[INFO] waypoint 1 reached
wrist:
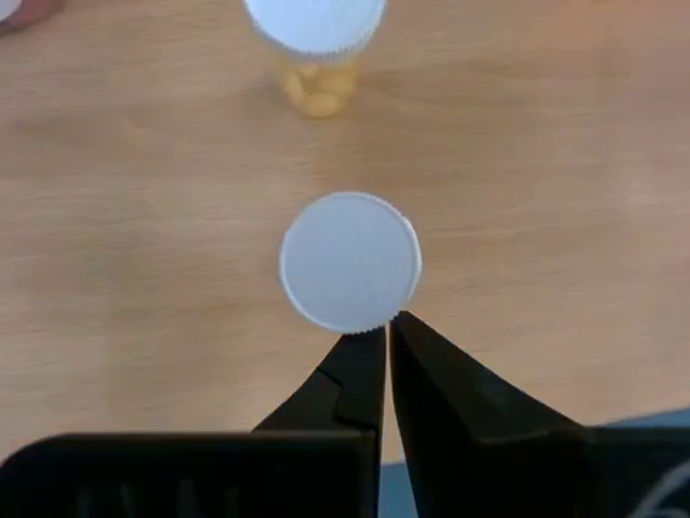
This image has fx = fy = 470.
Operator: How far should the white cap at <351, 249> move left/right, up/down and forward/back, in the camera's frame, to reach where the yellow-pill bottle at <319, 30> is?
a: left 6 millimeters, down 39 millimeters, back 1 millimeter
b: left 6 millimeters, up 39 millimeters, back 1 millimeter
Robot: b
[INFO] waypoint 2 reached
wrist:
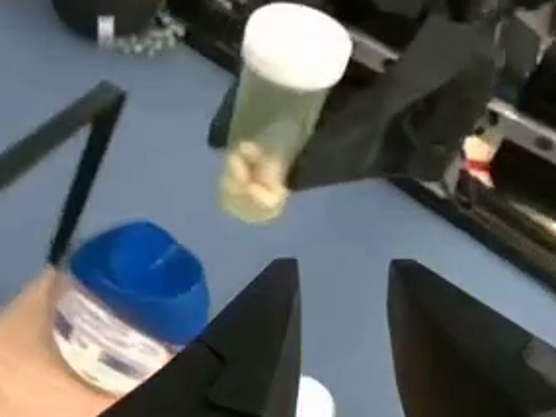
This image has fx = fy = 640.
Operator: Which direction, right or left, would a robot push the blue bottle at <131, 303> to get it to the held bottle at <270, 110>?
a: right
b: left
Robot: a
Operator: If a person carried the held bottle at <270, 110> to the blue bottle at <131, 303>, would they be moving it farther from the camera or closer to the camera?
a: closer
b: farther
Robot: b
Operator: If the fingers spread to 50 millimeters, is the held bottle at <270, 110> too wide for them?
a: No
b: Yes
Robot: a
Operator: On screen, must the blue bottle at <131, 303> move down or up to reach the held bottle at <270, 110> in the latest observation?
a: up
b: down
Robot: a
